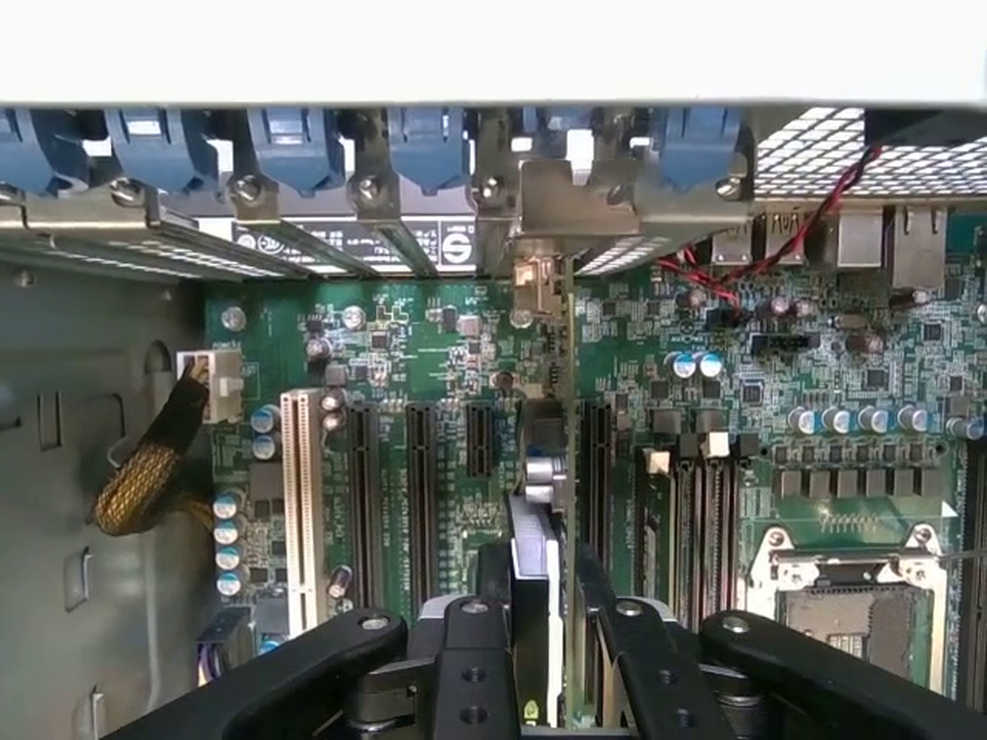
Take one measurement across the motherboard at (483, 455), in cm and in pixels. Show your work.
Actual size: about 27.4 cm
Endpoints: (213, 455), (969, 455)
Size in the image = 969 - 213 = 756 px
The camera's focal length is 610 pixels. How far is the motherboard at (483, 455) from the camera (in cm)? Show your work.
Distance = focal length * actual size / size in the image = 610 * 27.4 / 756 = 22.1 cm
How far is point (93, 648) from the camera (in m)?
0.159
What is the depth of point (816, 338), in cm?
21.5
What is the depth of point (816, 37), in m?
0.061
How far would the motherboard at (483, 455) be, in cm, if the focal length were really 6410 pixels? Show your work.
Distance = focal length * actual size / size in the image = 6410 * 27.4 / 756 = 232.3 cm
